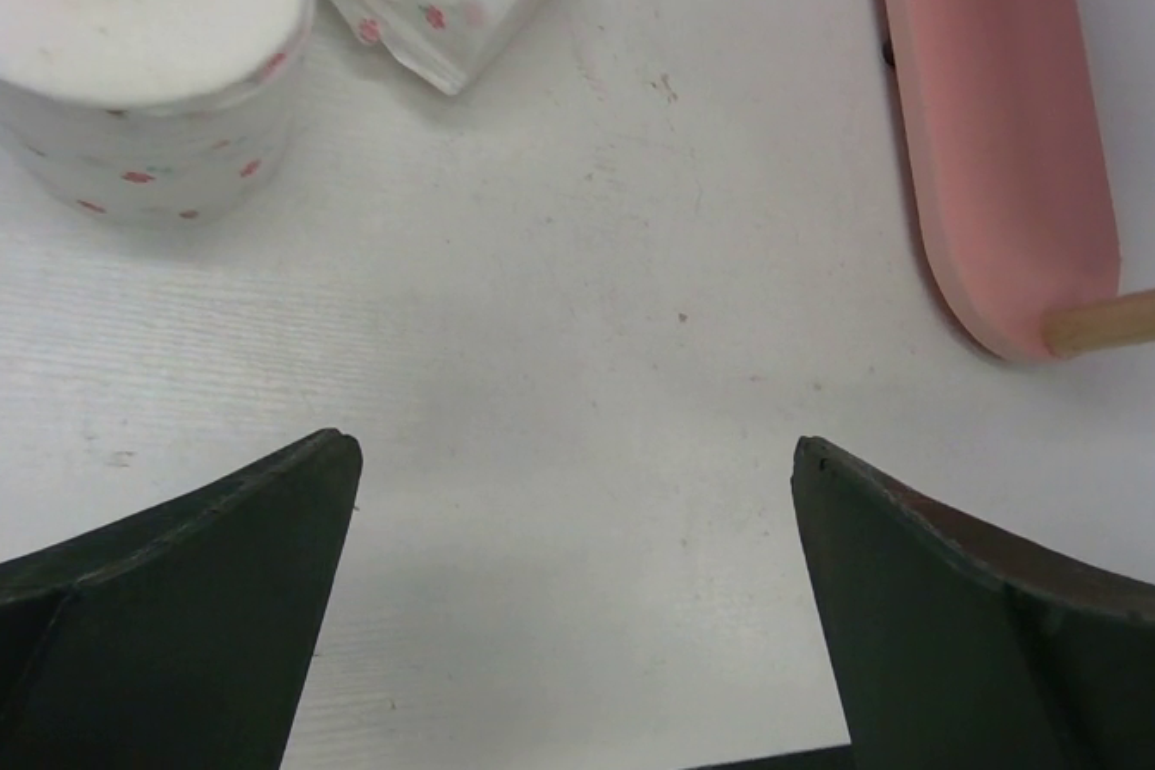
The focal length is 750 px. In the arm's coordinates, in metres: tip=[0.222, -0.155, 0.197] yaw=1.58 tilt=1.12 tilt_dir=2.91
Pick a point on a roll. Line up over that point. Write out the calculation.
Roll: at (121, 47)
Going straight down, the gripper lands at: (388, 476)
Error right in the image: about -0.097 m
Error up in the image: about 0.105 m
Image right, in the arm's axes = (cos(yaw), sin(yaw)) = (cos(1.58), sin(1.58)) = (-0.009, 1.000)
Image up, in the arm's axes = (-sin(yaw), cos(yaw)) = (-1.000, -0.009)
Move = error right * image right + error up * image up = -0.097 * (-0.009, 1.000) + 0.105 * (-1.000, -0.009) = (-0.104, -0.098) m
Goal = tip + move = (0.222, -0.155) + (-0.104, -0.098) = (0.118, -0.253) m
Distance to move = sqrt((-0.104)^2 + (-0.098)^2) = 0.143 m
Lined up to begin with (within 0.02 m)? 0.143 >= 0.02, so no
